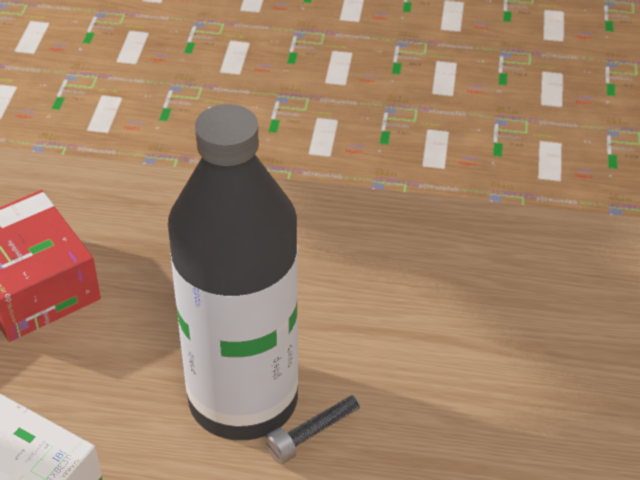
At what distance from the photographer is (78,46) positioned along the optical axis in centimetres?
202.2

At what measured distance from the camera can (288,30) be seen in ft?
6.75

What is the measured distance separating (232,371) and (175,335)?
0.364ft

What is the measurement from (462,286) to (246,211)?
0.795 feet

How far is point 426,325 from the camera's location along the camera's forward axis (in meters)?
0.77

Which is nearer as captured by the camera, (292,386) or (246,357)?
(246,357)

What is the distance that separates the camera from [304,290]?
0.79 meters

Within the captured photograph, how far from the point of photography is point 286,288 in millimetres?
637

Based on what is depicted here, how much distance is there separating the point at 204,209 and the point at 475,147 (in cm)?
130.0

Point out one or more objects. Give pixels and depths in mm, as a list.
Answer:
- bolt [289,440]: 690 mm

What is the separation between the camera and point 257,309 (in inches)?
24.83

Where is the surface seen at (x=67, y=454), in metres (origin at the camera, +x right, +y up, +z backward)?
(-0.125, -0.107, -0.608)

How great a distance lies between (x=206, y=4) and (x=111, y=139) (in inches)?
14.67

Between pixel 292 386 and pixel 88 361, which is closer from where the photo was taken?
pixel 292 386

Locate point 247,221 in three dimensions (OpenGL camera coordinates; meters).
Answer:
(-0.035, 0.009, -0.597)

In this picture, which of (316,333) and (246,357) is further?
(316,333)

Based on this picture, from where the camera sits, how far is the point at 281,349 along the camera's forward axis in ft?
2.19

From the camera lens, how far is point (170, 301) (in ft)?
2.58
